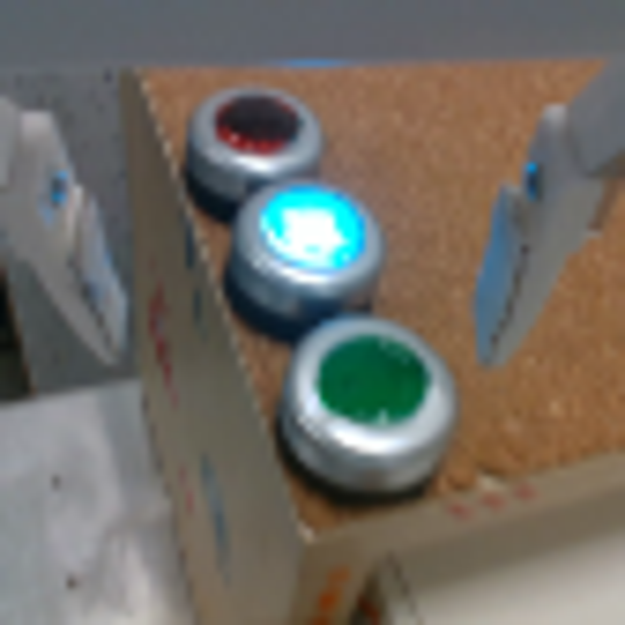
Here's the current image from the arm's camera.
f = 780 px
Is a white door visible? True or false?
False.
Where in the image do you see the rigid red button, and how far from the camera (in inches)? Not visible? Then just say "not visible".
<249, 137>, 14.8 in
